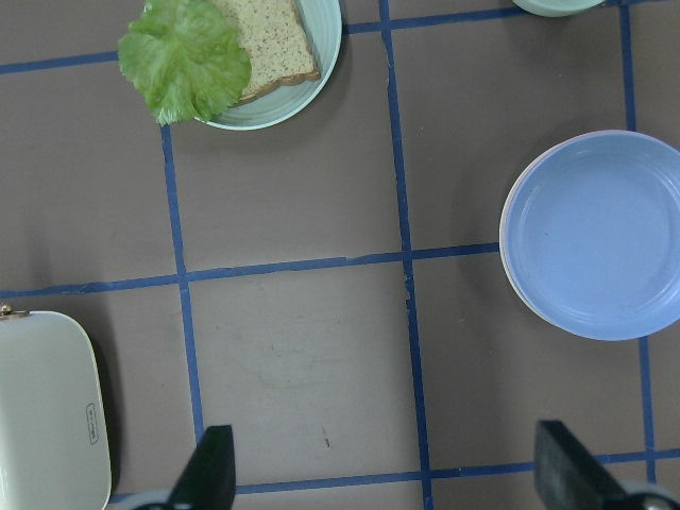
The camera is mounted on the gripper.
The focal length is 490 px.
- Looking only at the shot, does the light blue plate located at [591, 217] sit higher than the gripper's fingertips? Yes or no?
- yes
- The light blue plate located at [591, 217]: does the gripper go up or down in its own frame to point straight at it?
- up
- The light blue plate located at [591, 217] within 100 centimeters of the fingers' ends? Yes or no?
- yes
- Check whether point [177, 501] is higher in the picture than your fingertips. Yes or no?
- no
